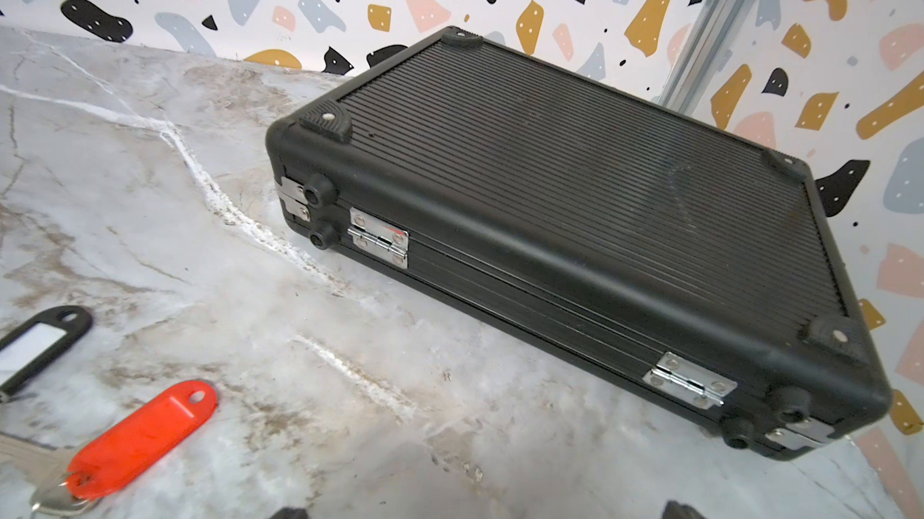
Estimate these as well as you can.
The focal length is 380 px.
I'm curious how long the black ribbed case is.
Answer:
It's 282 mm long.
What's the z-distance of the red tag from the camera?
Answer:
Around 140 mm.
